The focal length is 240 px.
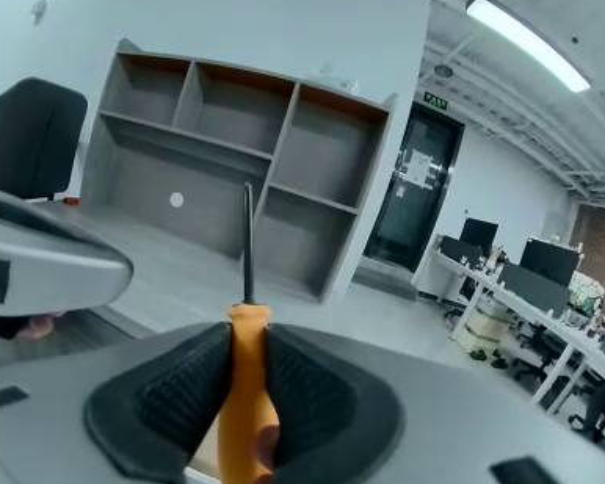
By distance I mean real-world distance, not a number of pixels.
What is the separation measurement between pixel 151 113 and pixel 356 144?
70.6cm

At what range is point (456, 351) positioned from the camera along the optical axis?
2.258 m

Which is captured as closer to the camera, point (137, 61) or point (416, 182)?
point (137, 61)

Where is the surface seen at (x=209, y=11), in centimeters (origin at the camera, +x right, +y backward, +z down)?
(-28.6, -54.8, -79.6)

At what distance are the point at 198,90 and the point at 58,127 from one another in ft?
1.719

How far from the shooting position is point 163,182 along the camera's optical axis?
2.330ft

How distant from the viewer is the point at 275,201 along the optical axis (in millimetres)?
735

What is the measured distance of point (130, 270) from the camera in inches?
4.08

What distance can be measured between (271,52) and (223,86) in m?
0.194

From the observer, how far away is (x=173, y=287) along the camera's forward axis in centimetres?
47.1

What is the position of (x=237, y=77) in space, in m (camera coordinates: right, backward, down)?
(-0.176, -0.577, -0.484)

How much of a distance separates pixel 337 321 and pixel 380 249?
125.22 inches

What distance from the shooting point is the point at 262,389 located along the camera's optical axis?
4.40 inches

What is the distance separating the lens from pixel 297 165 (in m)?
0.707

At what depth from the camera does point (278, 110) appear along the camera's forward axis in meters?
0.660

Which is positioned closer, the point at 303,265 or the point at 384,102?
the point at 384,102

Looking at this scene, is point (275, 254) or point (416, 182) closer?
point (275, 254)

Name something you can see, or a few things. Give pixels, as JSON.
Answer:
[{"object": "screwdriver", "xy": [245, 420]}]
